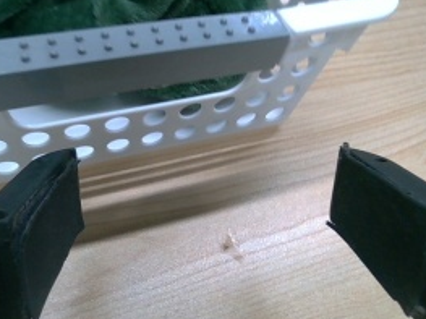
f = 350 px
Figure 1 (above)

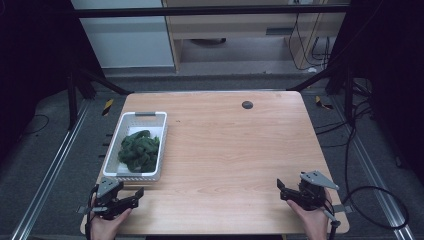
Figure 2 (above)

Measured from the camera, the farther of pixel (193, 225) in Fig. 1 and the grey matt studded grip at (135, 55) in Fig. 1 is pixel (193, 225) in Fig. 1.
